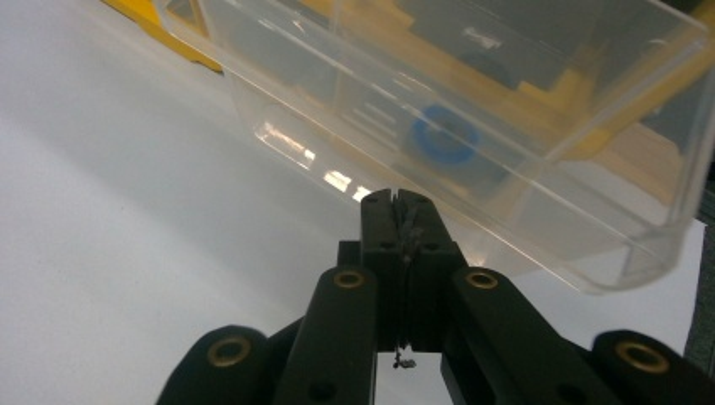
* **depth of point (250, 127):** 0.29 m
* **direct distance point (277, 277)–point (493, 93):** 0.17 m
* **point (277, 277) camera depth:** 0.25 m
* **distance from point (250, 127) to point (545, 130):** 0.21 m
